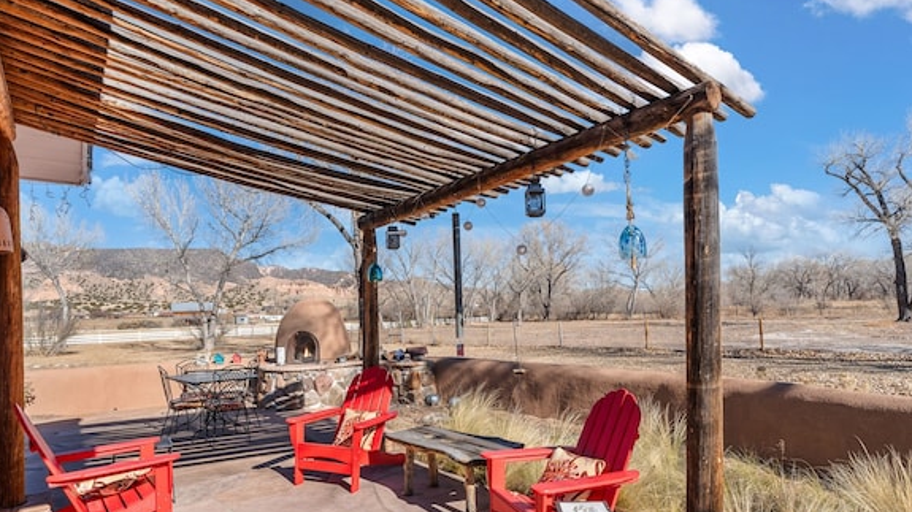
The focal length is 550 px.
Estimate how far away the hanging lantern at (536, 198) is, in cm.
457.4
